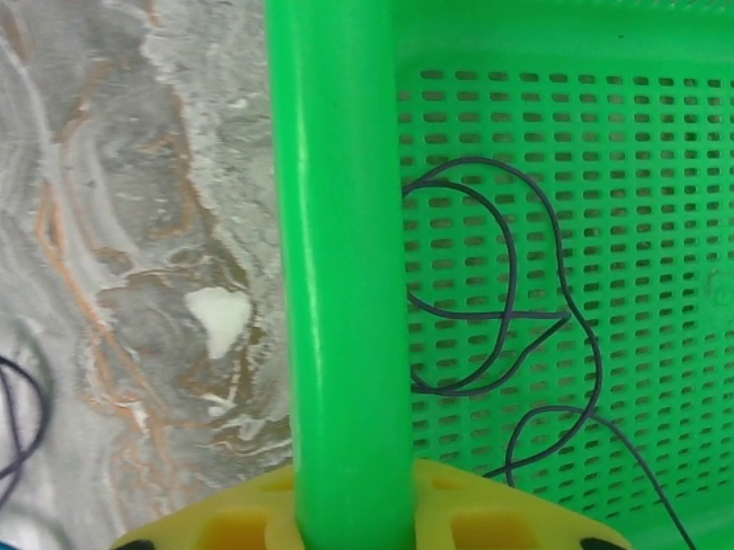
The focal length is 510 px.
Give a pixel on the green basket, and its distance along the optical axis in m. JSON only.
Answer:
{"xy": [332, 236], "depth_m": 0.060}

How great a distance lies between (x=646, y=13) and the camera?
0.17 meters

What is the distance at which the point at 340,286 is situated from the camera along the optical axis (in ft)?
0.20

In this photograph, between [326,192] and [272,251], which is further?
[272,251]

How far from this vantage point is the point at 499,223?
0.565 ft

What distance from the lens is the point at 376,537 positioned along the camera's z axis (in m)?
0.06

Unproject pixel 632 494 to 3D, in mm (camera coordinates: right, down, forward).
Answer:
(104, 86, 198)

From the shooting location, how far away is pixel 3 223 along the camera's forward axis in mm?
136

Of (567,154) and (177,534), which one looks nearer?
(177,534)

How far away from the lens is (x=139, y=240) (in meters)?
0.15

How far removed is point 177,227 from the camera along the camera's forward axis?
0.15 meters

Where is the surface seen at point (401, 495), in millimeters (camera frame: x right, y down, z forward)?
(4, 27, 63)

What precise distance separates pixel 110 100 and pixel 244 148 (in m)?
0.04

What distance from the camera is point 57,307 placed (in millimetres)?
141

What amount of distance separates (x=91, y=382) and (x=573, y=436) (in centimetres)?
16.3

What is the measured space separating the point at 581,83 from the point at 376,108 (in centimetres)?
14.6

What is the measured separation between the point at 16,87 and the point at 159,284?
0.06m

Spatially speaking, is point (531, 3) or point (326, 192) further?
point (531, 3)
